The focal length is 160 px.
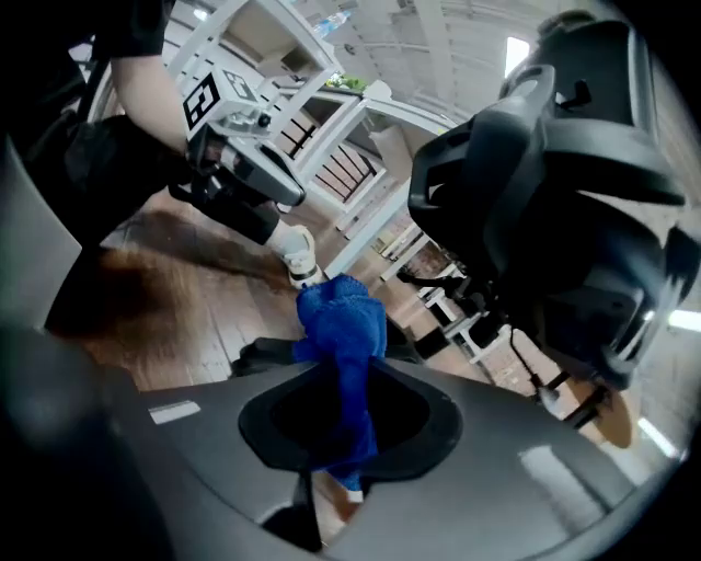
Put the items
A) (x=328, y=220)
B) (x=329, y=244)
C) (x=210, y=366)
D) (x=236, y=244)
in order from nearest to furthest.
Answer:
1. (x=210, y=366)
2. (x=236, y=244)
3. (x=329, y=244)
4. (x=328, y=220)

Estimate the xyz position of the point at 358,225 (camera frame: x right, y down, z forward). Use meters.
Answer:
(0.056, -0.450, 1.407)

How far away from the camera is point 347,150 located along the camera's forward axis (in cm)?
221.7

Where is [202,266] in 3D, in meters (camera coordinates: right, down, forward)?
(-0.324, -0.021, 0.284)

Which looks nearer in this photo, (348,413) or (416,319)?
(348,413)

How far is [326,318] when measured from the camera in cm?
10.8

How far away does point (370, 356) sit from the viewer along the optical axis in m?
0.098

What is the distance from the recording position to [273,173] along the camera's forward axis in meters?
0.147

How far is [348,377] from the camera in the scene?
9.3 cm

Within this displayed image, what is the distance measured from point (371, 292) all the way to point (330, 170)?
7.699ft

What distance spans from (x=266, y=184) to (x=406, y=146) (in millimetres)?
941

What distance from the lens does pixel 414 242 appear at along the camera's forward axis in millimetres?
2571

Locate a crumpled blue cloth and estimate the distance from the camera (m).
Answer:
(341,324), 0.104 m

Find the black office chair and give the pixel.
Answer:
(548,185)

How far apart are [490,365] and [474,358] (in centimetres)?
87.4

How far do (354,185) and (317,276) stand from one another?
9.719 ft

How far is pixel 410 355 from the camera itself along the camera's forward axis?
1.034 ft

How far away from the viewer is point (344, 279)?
0.403 ft

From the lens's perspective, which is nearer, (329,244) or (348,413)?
(348,413)
